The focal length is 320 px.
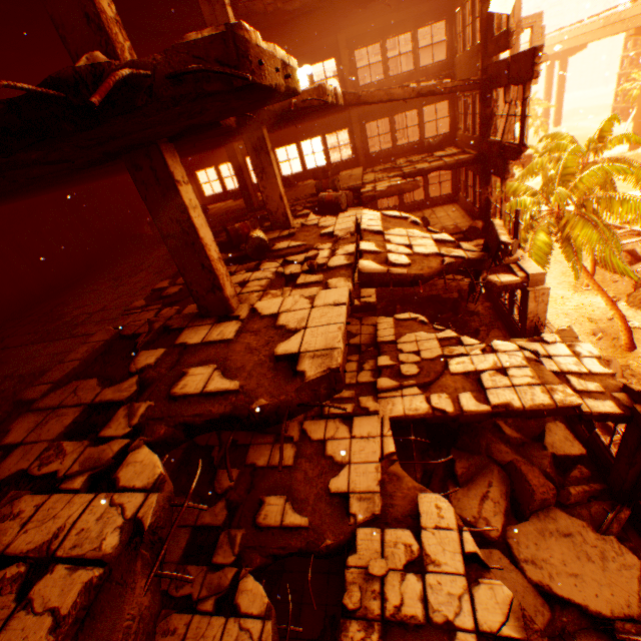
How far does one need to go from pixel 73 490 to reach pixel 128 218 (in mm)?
13478

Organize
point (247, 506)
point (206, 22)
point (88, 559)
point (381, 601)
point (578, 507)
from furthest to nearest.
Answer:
point (206, 22) → point (578, 507) → point (247, 506) → point (381, 601) → point (88, 559)

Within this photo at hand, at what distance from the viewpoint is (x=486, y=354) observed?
7758 millimetres

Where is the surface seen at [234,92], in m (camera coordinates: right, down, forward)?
(-0.63, -1.67, 2.35)

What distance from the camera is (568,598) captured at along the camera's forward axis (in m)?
5.64

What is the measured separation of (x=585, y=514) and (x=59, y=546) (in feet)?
29.3

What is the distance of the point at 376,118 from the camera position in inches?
642

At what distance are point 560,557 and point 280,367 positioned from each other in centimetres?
667

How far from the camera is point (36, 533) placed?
2762 mm

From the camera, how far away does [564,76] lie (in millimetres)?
69375

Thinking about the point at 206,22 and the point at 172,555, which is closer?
the point at 172,555

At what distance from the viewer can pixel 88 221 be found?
11.8 metres

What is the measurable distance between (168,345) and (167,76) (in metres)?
4.00

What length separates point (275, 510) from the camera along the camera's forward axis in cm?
562

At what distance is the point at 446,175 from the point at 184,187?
3034 centimetres

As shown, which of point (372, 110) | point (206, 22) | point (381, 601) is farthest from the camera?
point (372, 110)

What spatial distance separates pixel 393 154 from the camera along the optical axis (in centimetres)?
1708

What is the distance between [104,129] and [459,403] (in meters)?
6.94

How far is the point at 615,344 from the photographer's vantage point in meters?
18.9

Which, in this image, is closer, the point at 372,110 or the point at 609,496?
the point at 609,496

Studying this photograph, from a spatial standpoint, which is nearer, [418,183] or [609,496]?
[609,496]

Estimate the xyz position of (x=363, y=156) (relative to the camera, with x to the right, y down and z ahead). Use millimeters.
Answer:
(2274, -8750, 17125)

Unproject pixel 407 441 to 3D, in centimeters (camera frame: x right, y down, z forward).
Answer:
(227, 316, 840)
